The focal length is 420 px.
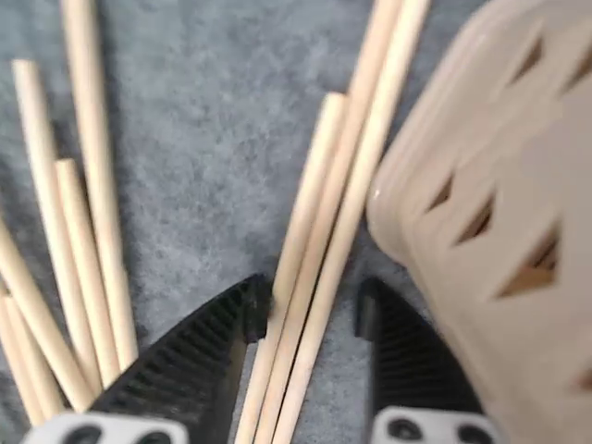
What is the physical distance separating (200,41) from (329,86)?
0.032 meters

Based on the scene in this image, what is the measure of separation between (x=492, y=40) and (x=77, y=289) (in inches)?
4.84

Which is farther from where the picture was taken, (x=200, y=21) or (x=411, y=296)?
(x=411, y=296)

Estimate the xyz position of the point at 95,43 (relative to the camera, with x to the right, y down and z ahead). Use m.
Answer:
(-0.049, -0.042, 0.098)

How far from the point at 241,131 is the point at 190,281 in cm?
4.6

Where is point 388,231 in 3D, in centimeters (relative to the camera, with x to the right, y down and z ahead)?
(2.2, 0.2, 11.1)

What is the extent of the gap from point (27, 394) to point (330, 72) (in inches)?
5.01

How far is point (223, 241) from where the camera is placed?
0.116 metres

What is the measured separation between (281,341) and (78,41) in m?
0.094

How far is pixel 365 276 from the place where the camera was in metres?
0.120

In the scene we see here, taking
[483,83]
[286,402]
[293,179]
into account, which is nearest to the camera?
[483,83]

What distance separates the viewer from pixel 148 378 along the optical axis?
0.285ft

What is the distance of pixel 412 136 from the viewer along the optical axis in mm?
105

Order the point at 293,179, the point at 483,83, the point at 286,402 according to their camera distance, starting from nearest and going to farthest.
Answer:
the point at 483,83, the point at 293,179, the point at 286,402

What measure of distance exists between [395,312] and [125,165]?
0.261 ft

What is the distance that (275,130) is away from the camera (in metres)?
0.106

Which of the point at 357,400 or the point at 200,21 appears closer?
the point at 200,21

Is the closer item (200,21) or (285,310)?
(200,21)

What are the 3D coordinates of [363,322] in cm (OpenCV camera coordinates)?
(1.5, 2.7, 11.1)

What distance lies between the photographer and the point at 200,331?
0.100m

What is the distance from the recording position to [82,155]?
10.7 cm

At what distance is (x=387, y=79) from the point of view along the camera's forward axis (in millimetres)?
100

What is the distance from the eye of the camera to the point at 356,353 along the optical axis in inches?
5.09
